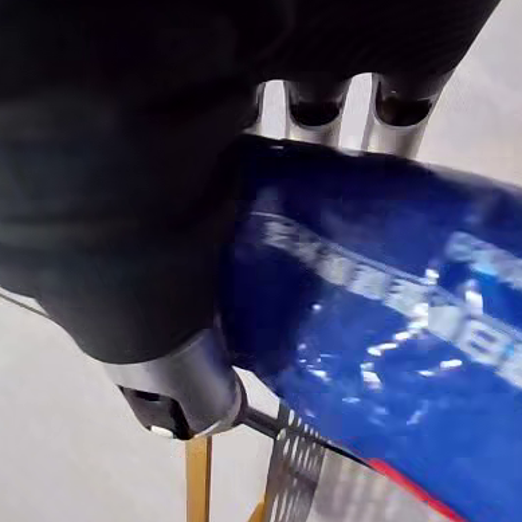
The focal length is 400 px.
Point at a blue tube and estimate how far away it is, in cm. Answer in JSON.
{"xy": [430, 345], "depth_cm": 6.8}
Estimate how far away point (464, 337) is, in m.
0.065
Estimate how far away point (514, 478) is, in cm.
6.3
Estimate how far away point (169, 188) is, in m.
0.056
